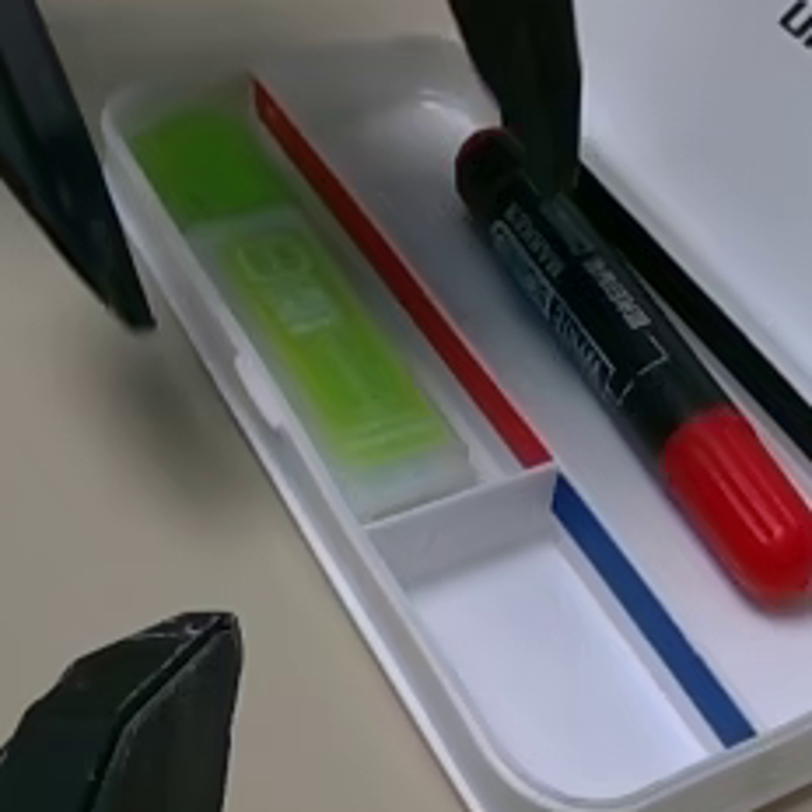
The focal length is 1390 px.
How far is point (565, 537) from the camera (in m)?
0.223
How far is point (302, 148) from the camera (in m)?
0.277
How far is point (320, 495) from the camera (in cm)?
21.8
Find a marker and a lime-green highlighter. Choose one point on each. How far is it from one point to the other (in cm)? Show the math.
Marker: pixel (635, 358), depth ~ 24.0 cm
Lime-green highlighter: pixel (393, 453), depth ~ 22.7 cm
Difference in the image plane ~ 4.4 cm
Depth difference = 24.0 - 22.7 = 1.3 cm
Distance = sqrt(difference in the image plane**2 + depth difference**2) = sqrt(4.4**2 + 1.3**2) = 4.6 cm
